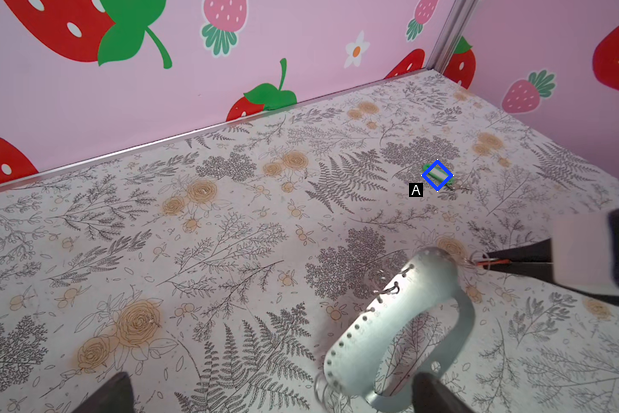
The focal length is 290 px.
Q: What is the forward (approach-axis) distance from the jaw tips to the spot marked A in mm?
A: The spot marked A: 358 mm.
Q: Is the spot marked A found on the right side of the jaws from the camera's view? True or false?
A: True.
